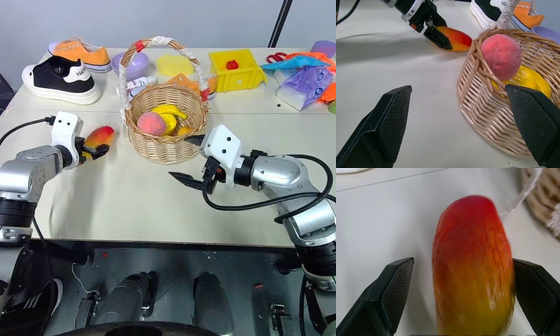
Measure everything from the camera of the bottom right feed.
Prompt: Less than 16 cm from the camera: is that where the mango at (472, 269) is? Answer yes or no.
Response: Yes

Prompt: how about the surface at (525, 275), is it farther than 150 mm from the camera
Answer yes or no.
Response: No

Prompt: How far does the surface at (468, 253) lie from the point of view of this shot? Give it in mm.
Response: 69 mm

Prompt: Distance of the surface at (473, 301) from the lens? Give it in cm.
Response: 6.2 cm

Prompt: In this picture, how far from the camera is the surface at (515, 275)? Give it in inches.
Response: 3.5 in

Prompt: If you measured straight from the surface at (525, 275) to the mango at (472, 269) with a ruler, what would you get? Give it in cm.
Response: 3.5 cm

